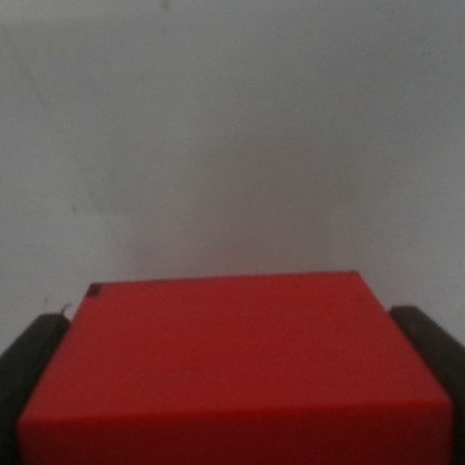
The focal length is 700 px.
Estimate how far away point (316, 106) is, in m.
0.143
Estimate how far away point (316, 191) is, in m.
0.145
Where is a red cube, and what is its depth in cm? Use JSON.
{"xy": [227, 371], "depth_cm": 10.8}
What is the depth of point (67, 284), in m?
0.148
